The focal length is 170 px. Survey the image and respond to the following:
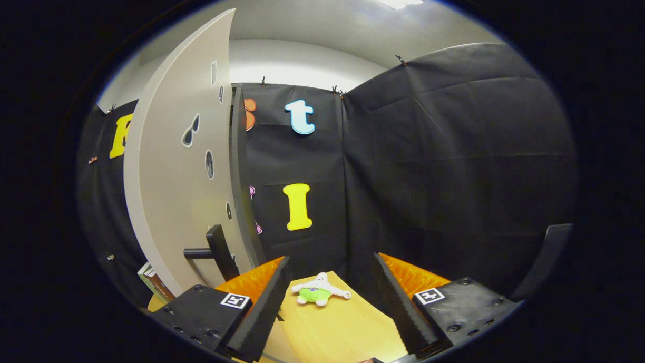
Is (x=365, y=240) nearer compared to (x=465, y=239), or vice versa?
(x=465, y=239)

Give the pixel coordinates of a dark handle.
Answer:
(213, 250)

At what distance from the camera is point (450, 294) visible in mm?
52

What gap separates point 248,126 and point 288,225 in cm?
65.8

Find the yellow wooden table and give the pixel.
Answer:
(337, 332)

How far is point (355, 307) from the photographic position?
0.490 metres

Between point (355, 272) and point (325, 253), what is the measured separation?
0.272m

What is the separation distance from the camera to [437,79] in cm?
50.1

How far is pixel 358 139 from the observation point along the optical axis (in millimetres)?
1013

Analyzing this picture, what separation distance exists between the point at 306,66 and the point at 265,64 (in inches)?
13.26

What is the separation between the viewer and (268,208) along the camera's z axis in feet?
2.851

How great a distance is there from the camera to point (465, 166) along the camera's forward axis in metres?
0.478

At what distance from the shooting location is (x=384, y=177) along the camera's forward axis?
84.4 cm

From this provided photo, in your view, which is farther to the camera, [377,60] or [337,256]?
[377,60]

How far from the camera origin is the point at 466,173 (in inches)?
18.72

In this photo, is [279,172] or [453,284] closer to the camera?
[453,284]

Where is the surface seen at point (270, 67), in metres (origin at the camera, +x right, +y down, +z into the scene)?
(-0.391, -0.959, 0.952)

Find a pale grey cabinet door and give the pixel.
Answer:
(174,179)

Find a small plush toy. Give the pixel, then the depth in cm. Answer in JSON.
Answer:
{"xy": [320, 291], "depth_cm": 52.8}

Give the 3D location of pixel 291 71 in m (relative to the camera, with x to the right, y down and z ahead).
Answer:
(-0.244, -0.933, 1.021)

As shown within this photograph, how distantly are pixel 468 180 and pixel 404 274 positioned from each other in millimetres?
613
